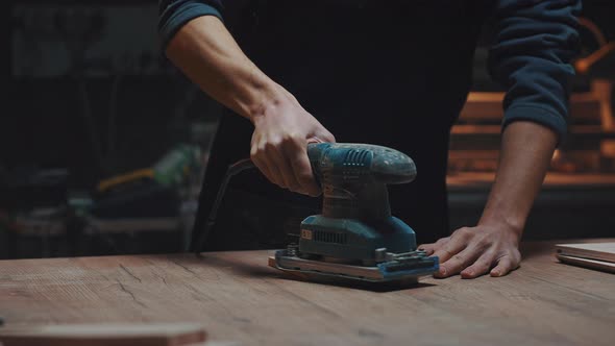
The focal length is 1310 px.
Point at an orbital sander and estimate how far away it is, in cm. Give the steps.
Location: (351, 218)
Edges: (230, 168), (437, 257)
Size in the image = √((437 − 230)² + (257 − 168)²) = 225 px
True size ≈ 29.4 cm
Depth = focal length × true size / size in the image = 1310 × 29.4 / 225 = 171.2 cm
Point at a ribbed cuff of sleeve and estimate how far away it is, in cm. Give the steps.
Location: (537, 118)
Edges: (506, 110), (567, 126)
Size in the image = √((567 − 506)² + (126 − 110)²) = 63 px
True size ≈ 9.9 cm
Depth = focal length × true size / size in the image = 1310 × 9.9 / 63 = 205.9 cm
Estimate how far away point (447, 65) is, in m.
2.238
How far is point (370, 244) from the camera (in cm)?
168.0
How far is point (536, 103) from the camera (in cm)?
204.3
